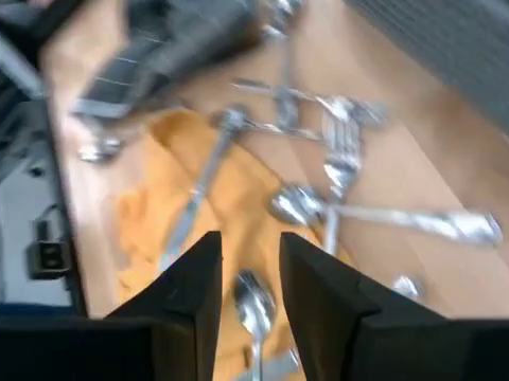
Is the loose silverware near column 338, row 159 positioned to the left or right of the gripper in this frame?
right
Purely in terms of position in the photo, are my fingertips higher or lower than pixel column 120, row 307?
higher
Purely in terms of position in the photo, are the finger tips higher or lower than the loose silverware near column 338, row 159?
lower
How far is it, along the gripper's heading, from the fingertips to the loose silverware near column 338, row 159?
205mm
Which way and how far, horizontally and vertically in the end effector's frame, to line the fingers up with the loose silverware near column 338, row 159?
right 96mm; down 30mm
